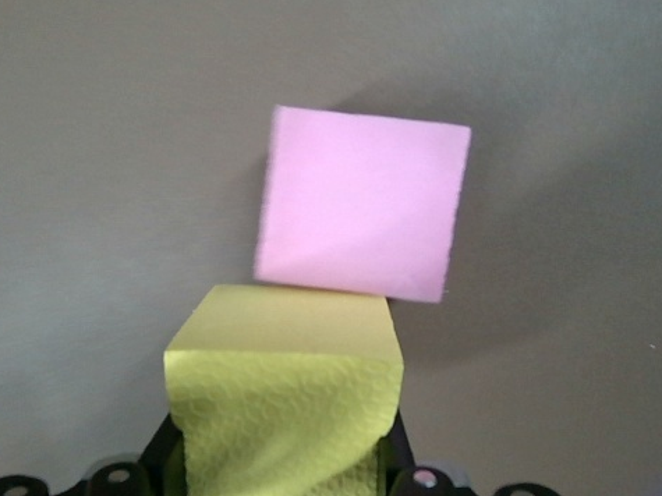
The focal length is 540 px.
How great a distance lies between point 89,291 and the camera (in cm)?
25.2

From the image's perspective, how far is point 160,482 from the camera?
12.1cm

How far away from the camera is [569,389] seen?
247mm

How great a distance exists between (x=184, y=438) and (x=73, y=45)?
0.19m

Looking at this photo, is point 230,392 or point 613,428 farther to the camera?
point 613,428

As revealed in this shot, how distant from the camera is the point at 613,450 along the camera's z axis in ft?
0.82

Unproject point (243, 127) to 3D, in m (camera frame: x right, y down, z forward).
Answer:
(-0.039, -0.053, 0.238)

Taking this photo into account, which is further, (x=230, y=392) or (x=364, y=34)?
(x=364, y=34)

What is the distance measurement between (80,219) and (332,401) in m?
0.17

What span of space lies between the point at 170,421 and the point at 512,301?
16.1 cm

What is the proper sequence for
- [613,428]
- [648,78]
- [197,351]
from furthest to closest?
1. [613,428]
2. [648,78]
3. [197,351]

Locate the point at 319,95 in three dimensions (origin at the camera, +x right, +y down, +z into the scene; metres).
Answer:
(-0.005, -0.066, 0.234)

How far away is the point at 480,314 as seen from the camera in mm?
244

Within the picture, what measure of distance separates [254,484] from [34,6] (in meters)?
0.22

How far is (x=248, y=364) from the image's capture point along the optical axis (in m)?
0.13

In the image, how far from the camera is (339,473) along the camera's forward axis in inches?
5.32

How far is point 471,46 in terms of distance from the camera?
0.749 feet

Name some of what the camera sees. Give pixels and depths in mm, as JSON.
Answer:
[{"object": "yellow block", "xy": [287, 378], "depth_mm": 130}, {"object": "pink block", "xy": [364, 201], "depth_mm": 181}]
